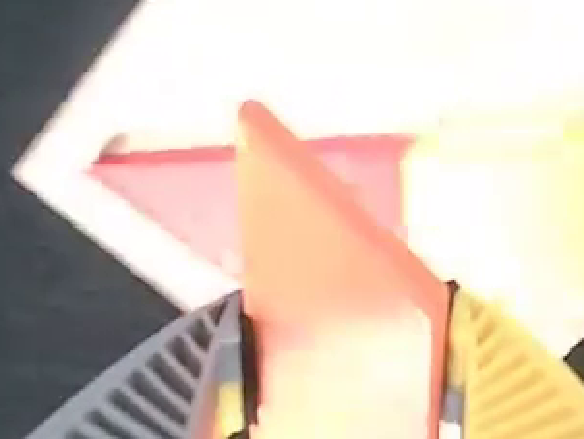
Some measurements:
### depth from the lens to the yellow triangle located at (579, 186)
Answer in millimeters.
184 millimeters

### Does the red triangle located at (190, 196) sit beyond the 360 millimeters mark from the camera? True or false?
False

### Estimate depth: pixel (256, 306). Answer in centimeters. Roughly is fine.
13 centimeters

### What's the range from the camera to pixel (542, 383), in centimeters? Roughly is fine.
11 centimeters

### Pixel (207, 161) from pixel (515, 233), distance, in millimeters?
69 millimeters

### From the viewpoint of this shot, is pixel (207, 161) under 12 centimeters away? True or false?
False

